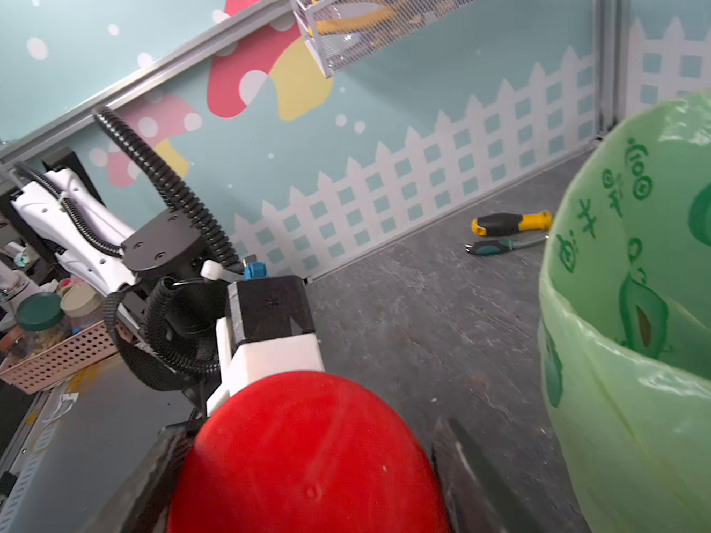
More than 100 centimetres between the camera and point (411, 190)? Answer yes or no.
No.
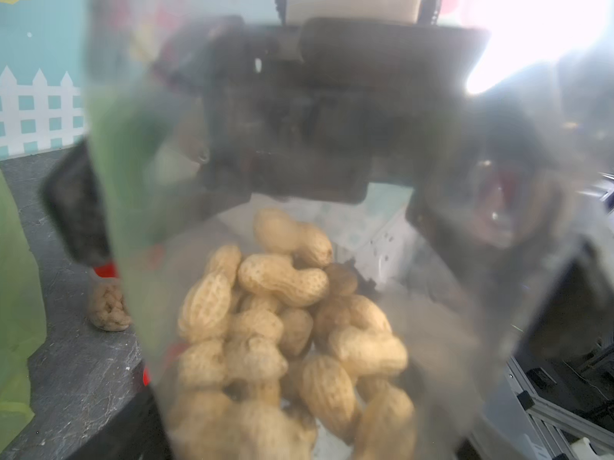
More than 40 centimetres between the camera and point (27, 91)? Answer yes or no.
Yes.
